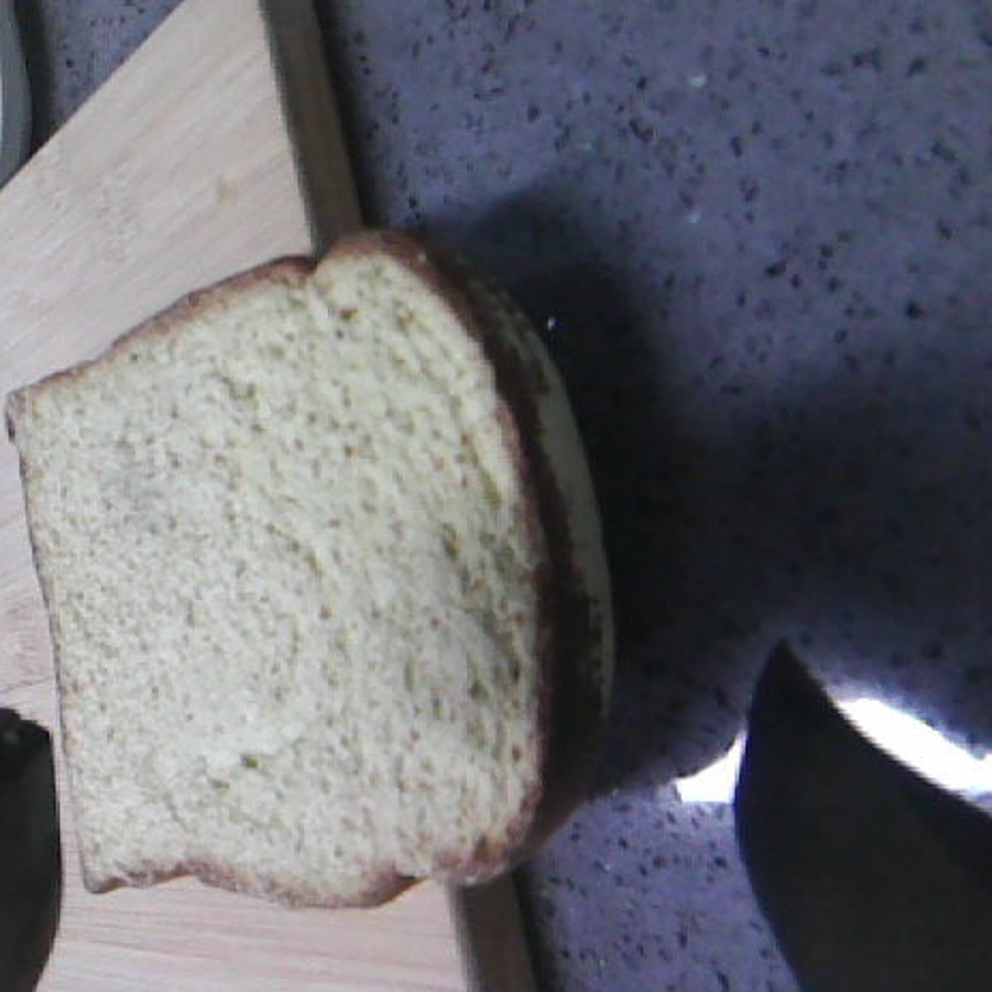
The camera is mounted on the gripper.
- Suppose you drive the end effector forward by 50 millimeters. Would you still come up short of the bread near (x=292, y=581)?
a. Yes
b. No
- a.
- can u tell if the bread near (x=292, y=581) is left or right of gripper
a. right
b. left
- b.
